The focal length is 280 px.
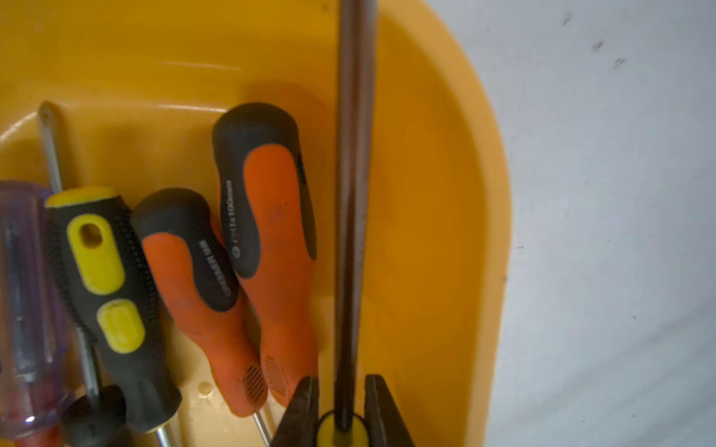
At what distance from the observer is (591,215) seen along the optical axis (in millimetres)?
141

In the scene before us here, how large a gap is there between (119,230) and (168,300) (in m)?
0.03

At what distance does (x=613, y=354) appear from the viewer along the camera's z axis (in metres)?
0.16

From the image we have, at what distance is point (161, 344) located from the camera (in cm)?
9.8

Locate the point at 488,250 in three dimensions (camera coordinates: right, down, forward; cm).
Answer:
(2.7, 0.5, 6.1)

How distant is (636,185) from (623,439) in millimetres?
139

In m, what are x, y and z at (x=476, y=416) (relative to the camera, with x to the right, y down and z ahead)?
(0.027, 0.042, 0.065)

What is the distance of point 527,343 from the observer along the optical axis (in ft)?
0.48

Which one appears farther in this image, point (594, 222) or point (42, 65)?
point (594, 222)

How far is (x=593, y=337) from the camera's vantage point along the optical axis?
0.504ft

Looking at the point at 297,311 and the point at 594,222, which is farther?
the point at 594,222

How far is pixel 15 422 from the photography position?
8.6 centimetres

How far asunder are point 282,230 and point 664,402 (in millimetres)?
238

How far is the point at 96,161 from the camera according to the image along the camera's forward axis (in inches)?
3.73

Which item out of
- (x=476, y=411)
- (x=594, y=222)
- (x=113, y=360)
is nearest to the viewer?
(x=476, y=411)

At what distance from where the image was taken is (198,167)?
10.2 centimetres

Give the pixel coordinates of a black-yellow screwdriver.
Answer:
[353,198]

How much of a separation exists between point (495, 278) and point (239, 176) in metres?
0.07
